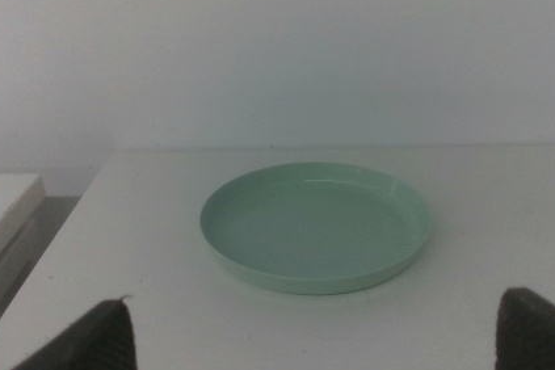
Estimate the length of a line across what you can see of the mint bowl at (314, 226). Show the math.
Physical span ≈ 17.9 cm
Opposite edges: (201, 228), (431, 228)
Apparent span = 431 - 201 = 230 px
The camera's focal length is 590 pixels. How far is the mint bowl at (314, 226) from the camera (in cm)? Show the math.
Depth = focal length × physical span / apparent span = 590 × 17.9 / 230 = 45.9 cm
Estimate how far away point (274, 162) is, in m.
0.607
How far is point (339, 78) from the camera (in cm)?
60.1
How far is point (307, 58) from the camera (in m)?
0.591
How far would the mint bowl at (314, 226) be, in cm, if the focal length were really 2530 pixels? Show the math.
Depth = focal length × physical span / apparent span = 2530 × 17.9 / 230 = 196.9 cm
